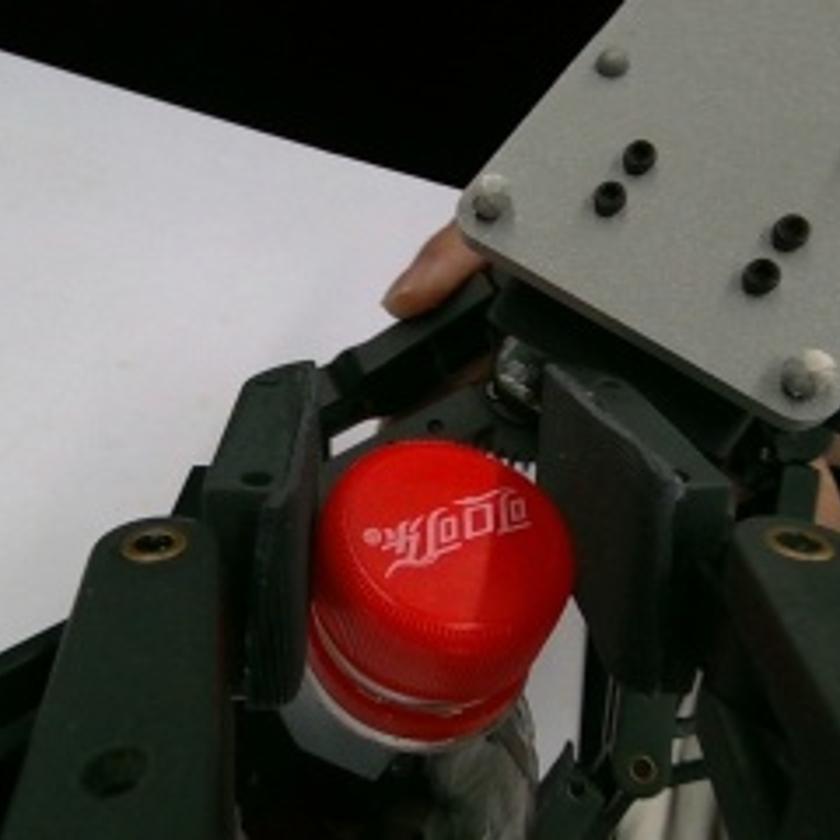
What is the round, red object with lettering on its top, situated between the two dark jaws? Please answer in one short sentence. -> It is a bottle cap.
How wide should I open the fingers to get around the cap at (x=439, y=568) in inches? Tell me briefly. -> Just about 1.1 inches.
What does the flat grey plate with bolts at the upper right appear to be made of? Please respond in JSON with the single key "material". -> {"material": "metal"}
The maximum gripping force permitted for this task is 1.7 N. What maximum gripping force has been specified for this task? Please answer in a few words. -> 1.7 N at most
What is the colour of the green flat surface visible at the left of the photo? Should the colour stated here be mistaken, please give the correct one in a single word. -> White
